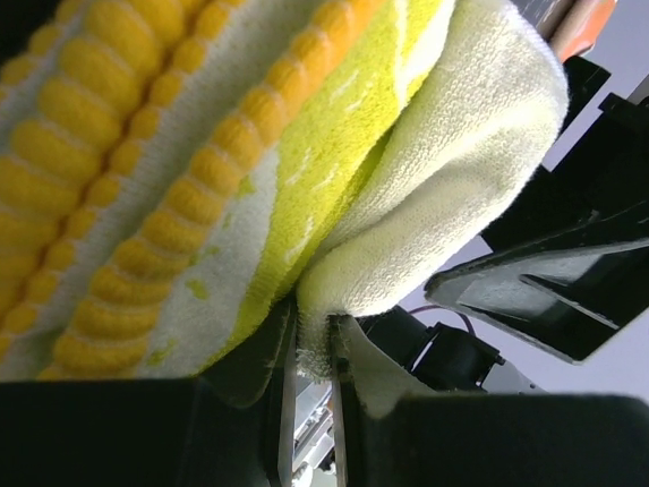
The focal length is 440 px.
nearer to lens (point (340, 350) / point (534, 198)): Point (340, 350).
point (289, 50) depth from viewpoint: 8.1 cm.
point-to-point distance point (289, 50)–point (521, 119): 7.4 cm.
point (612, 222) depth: 16.3 cm.
